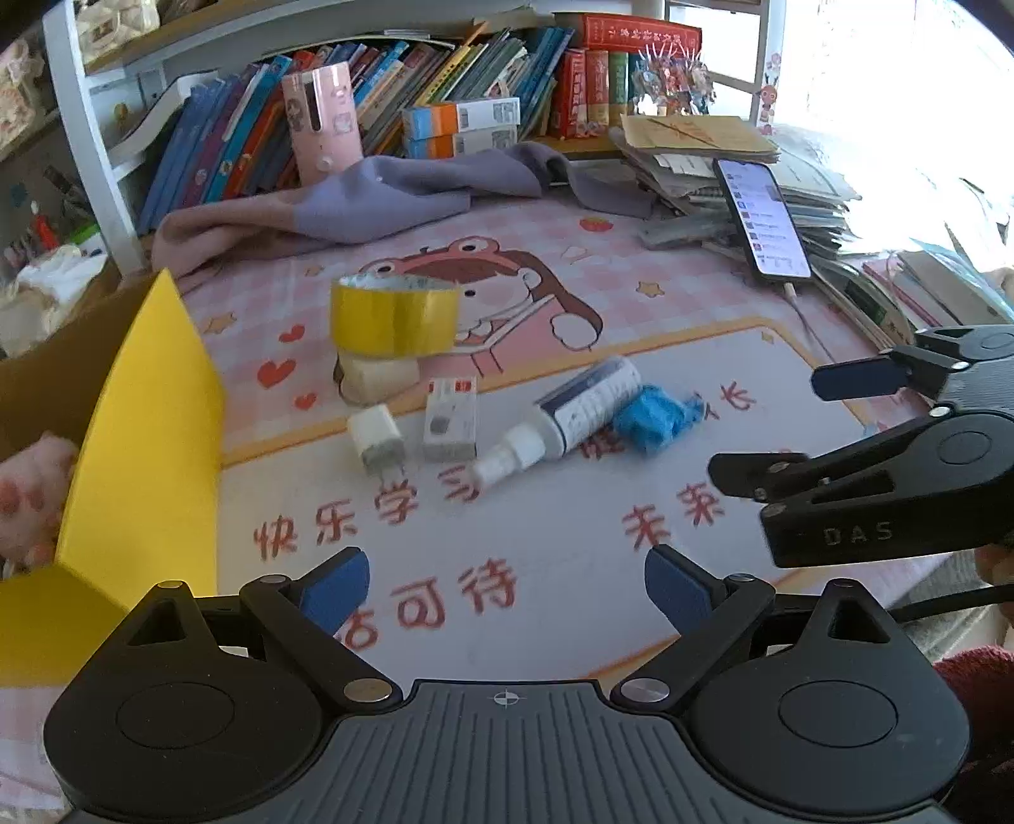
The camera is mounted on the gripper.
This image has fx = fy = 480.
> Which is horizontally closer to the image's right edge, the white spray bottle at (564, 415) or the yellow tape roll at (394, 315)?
the white spray bottle
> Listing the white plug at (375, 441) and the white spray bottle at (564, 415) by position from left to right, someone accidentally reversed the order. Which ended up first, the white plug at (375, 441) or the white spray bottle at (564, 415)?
the white spray bottle
